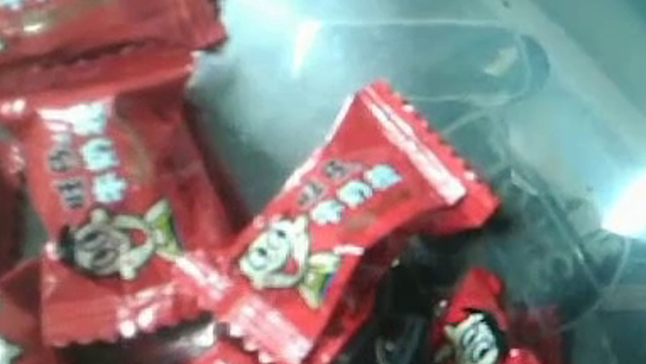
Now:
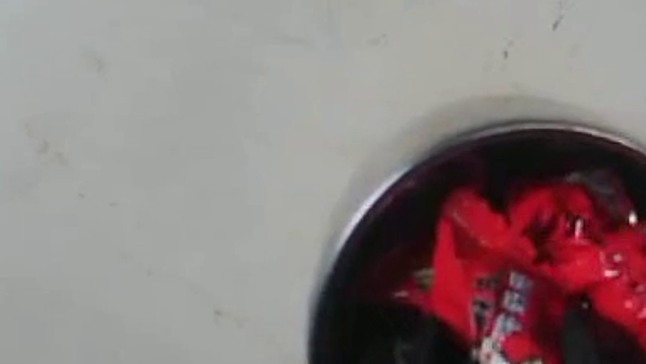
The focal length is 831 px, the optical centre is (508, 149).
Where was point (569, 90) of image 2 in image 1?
out of view
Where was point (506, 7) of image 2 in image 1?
out of view
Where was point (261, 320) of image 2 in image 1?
out of view
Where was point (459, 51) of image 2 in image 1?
out of view
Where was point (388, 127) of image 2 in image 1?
out of view
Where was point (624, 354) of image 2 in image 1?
on the gripper
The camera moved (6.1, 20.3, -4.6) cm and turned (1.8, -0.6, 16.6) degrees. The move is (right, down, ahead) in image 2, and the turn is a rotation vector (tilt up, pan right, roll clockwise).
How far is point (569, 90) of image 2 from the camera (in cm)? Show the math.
In image 1: out of view, so can't triangulate
Estimated depth ≈ 19.9 cm
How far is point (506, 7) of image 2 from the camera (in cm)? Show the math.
In image 1: out of view, so can't triangulate
Estimated depth ≈ 19.6 cm
